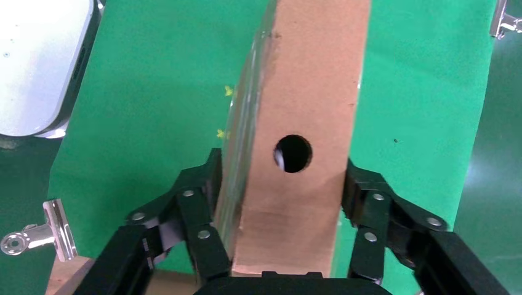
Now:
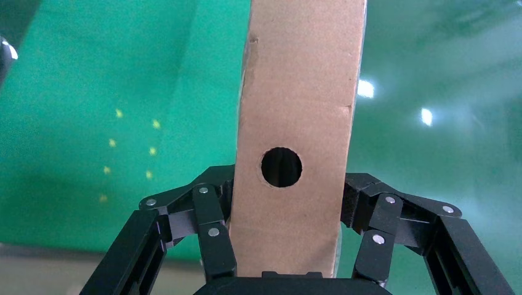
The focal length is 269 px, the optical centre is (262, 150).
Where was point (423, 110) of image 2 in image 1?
out of view
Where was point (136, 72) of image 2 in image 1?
[242, 35]
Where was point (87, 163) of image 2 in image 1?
[182, 168]
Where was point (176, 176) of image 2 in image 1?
hidden
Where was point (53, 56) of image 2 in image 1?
[138, 19]
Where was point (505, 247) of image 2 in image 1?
out of view
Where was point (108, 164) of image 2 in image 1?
hidden
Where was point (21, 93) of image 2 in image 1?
[103, 72]
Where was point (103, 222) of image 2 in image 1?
hidden
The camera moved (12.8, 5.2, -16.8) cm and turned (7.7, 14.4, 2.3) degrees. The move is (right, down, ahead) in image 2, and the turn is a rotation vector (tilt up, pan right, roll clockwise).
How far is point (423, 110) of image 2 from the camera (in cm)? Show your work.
Same point in image 1: out of view, so can't triangulate
Estimated depth ≈ 85.5 cm
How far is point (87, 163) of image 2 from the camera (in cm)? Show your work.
Same point in image 1: (182, 168)
Lens distortion: small
With the camera's turn undone = (182, 168) rotated by (-7.7, -14.4, -2.3) degrees = (100, 215)
Disparity in y = 215 − 163 = 52 px
Pixels from centre = 215 − 150 = 65 px
Depth = (focal length × move down − pixels from centre × move ahead) ÷ disparity = (269 × 5.2 − 65 × (-16.8)) ÷ 52 = (1398.8 − (-1092)) ÷ 52 = 2490.8 ÷ 52 = 47.9 cm
